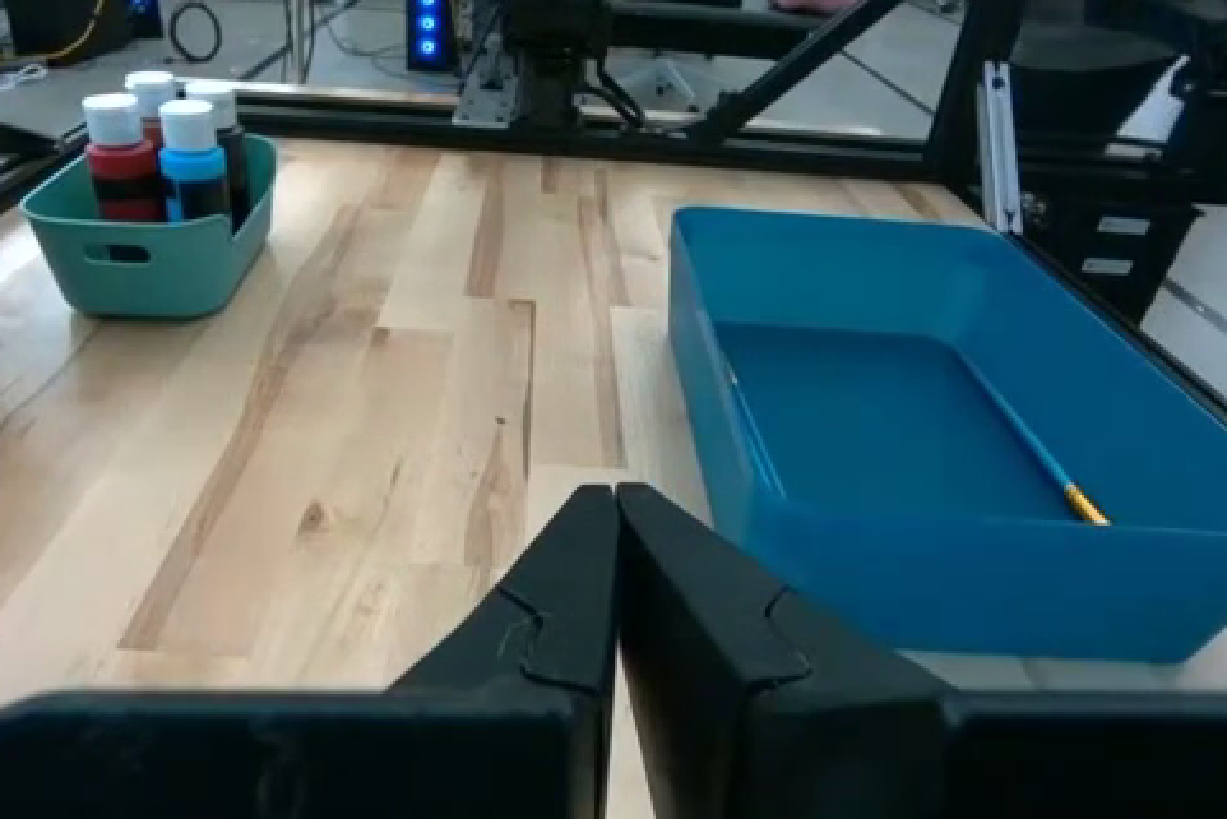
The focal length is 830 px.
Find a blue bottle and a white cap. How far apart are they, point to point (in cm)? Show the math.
Blue bottle: at (190, 159), depth ≈ 43.9 cm
White cap: at (110, 108), depth ≈ 43.1 cm
Gap across the image ≈ 4.6 cm
Depth gap = 43.9 - 43.1 = 0.8 cm
Total distance = √(gap across the image² + depth gap²) = √(4.6² + 0.8²) = 4.7 cm
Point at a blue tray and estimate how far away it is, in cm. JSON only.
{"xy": [848, 320], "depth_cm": 48.3}
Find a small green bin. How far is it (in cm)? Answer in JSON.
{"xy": [139, 271], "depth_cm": 42.0}
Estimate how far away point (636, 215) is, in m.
0.62
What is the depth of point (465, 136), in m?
0.73
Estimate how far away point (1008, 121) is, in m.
0.68
